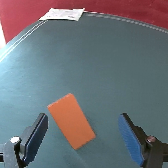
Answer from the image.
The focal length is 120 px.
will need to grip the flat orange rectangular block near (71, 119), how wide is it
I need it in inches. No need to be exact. around 1 in
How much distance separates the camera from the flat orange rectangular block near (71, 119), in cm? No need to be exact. around 11 cm
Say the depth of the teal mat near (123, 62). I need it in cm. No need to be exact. around 21 cm
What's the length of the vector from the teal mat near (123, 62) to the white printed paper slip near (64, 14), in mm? around 287 mm
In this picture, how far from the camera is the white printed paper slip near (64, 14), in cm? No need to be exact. around 37 cm
